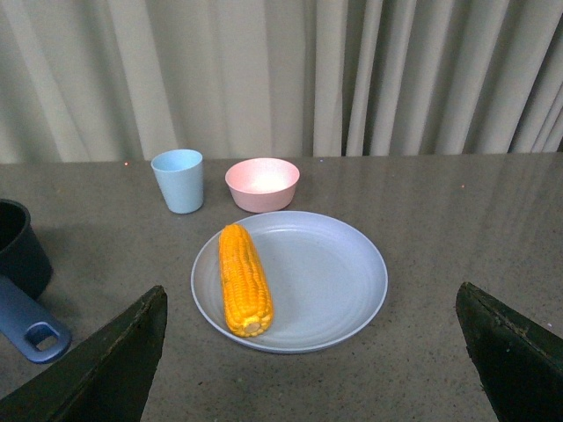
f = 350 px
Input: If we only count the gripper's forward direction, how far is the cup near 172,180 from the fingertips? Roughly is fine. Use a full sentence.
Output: The approach-axis offset between the TCP and the cup near 172,180 is 0.38m.
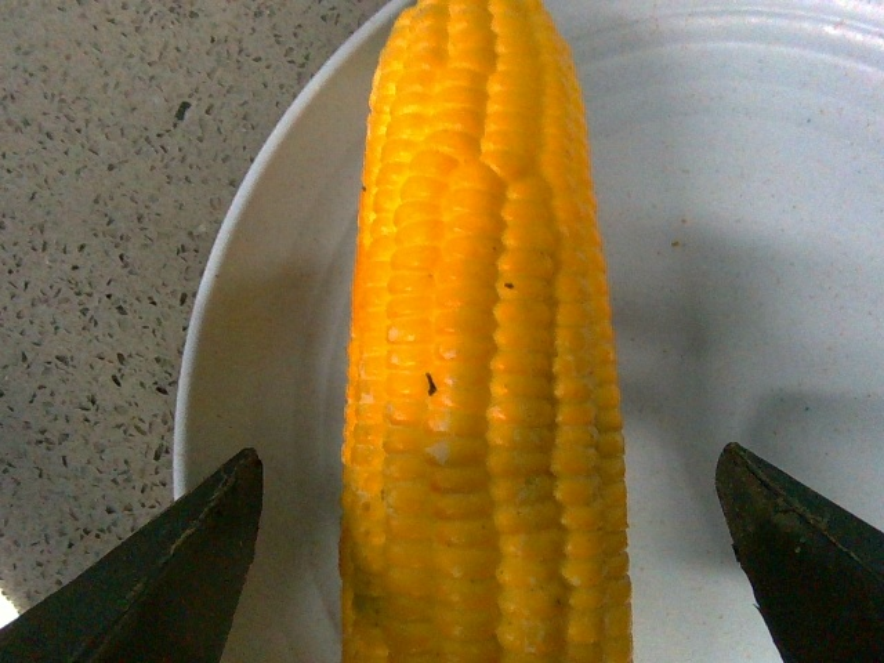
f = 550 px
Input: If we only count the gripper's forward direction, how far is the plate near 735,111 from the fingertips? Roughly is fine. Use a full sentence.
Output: The approach-axis offset between the TCP and the plate near 735,111 is 0.05m.
